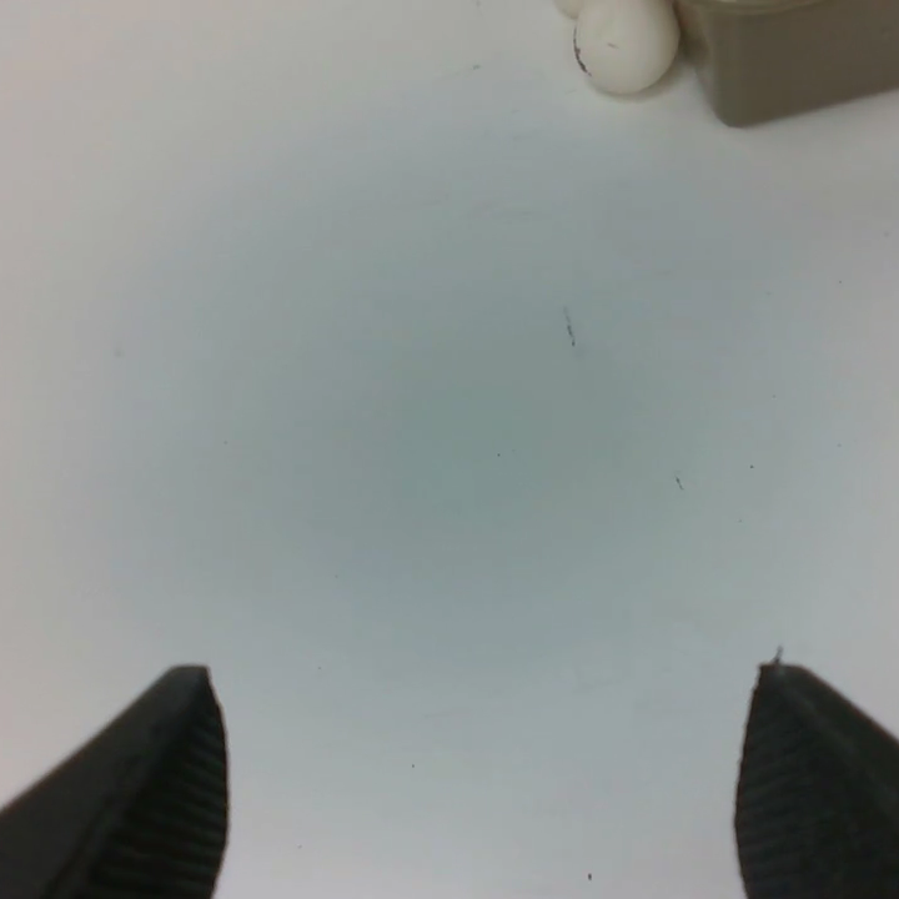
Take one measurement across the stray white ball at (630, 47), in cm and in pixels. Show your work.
Physical size ≈ 3.8 cm
Opposite edges: (574, 47), (677, 47)
Size in the image = 677 - 574 = 103 px
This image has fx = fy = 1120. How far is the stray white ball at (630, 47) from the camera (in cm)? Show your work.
Distance = focal length · physical size / size in the image = 1120 · 3.8 / 103 = 41.3 cm
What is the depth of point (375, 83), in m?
0.462
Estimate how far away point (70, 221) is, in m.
0.445
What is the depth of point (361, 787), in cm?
32.8
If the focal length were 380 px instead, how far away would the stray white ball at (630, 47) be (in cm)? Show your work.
Distance = focal length · physical size / size in the image = 380 · 3.8 / 103 = 14.0 cm
